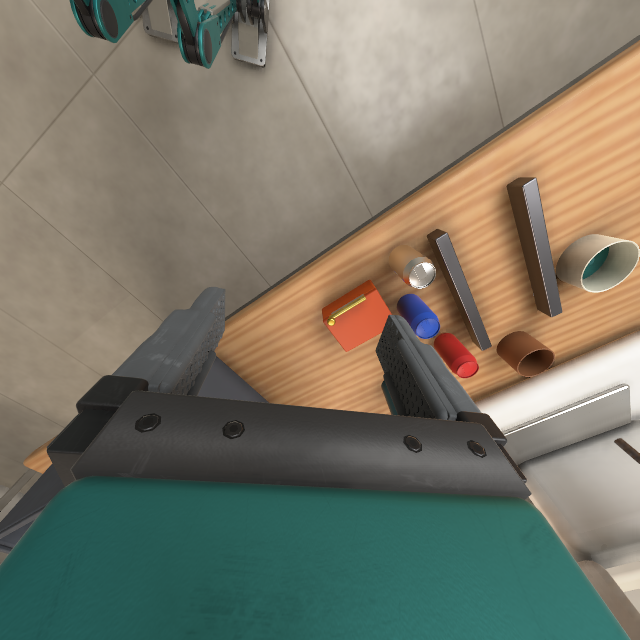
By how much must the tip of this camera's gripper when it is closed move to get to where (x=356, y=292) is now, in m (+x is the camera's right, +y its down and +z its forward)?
(0.080, -0.056, 0.350)

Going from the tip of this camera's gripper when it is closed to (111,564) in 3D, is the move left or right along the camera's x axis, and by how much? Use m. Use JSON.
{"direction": "left", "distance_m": 0.021}

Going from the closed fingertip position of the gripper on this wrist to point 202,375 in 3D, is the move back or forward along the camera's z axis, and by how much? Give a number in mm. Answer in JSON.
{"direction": "back", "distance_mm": 41}

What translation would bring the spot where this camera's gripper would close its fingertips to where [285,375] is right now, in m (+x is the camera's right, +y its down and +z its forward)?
(-0.078, 0.137, 0.478)

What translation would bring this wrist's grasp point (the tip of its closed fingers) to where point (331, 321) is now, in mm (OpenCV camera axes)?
(29, 1, 310)

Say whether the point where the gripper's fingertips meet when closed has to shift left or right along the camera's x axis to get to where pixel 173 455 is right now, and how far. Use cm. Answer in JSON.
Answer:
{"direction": "left", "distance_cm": 2.1}

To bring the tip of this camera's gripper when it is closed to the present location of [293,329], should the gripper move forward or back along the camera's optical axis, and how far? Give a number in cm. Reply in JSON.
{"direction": "forward", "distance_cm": 41.4}

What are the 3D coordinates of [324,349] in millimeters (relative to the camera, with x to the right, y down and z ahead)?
(11, 70, 599)

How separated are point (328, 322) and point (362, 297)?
0.251 feet

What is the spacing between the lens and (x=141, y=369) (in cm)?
7.8

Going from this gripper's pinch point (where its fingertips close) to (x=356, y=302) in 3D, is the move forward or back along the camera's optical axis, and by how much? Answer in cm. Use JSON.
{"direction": "forward", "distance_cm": 30.9}

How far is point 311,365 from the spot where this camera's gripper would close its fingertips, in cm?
48.0

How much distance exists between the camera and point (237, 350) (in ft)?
1.93

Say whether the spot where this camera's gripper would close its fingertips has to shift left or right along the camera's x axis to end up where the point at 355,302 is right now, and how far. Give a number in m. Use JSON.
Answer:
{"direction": "right", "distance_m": 0.073}

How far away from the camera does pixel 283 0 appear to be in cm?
82.6

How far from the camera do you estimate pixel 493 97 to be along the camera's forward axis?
97.6cm

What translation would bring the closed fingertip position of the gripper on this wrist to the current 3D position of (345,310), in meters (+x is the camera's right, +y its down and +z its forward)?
(0.055, -0.019, 0.315)

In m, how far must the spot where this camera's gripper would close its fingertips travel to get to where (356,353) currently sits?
0.47
